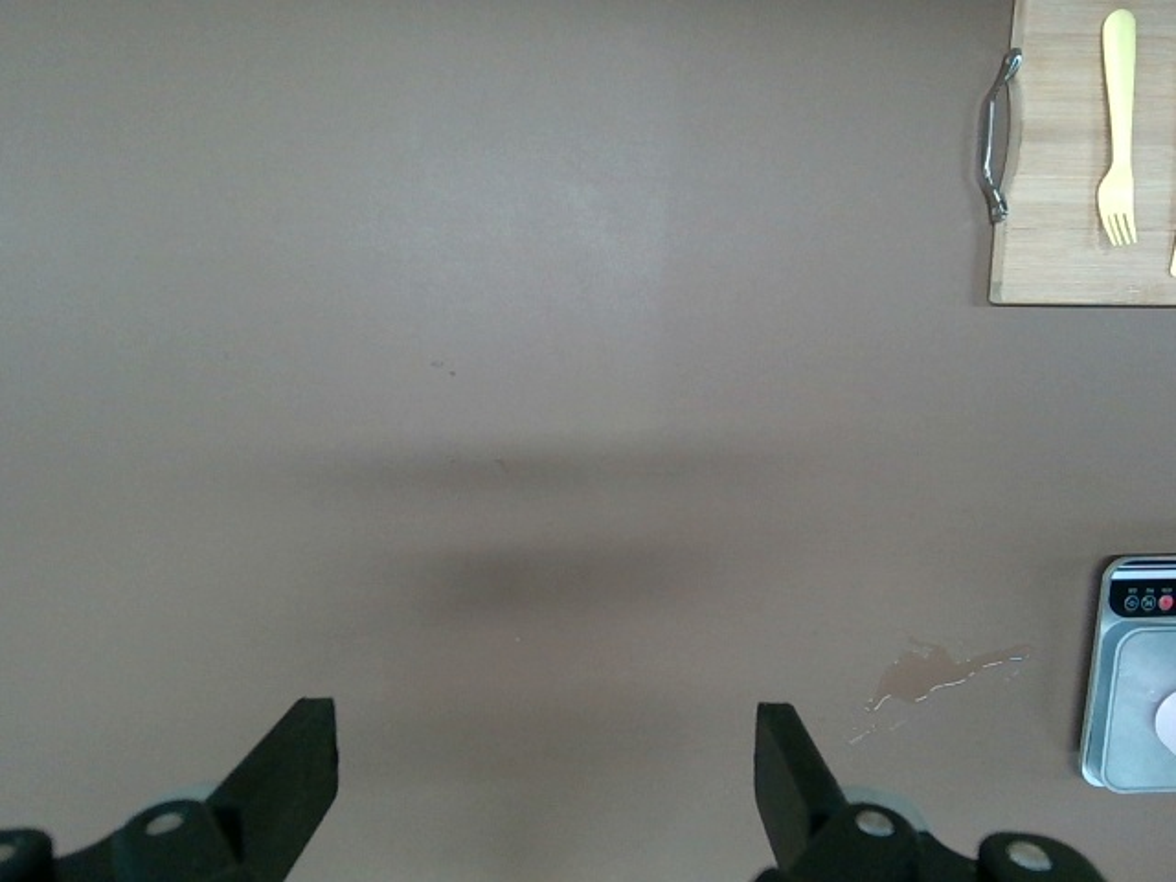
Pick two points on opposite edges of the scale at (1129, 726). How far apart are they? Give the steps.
Actual size ~ 20.0 cm
Edge pixels: (1128, 557), (1128, 792)
Size in the image = 792 - 557 = 235 px
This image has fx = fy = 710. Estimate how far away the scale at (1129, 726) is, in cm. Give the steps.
Distance from the camera = focal length * actual size / size in the image = 710 * 20.0 / 235 = 60.4 cm
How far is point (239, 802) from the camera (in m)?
0.114
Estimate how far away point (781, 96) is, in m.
0.498
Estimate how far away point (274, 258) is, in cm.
49.9
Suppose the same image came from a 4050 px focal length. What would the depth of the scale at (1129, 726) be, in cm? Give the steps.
Distance from the camera = focal length * actual size / size in the image = 4050 * 20.0 / 235 = 344.7 cm
